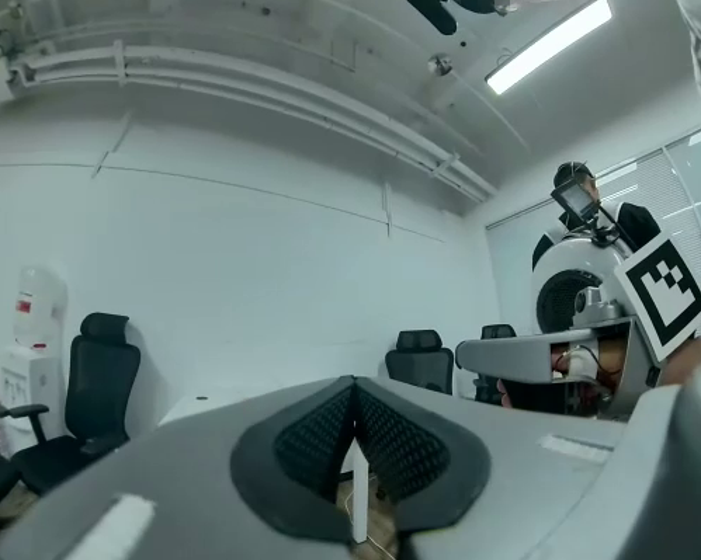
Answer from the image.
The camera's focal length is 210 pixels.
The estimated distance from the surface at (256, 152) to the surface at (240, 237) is 2.7 ft.
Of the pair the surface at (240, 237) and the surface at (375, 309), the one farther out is the surface at (375, 309).
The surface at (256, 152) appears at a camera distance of 5.1 ft.
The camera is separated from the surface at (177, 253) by 3.7 ft.
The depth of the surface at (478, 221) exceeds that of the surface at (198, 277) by 4.4 ft.
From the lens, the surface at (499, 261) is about 7.3 ft away.
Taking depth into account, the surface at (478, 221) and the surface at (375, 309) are 6.5 ft apart.
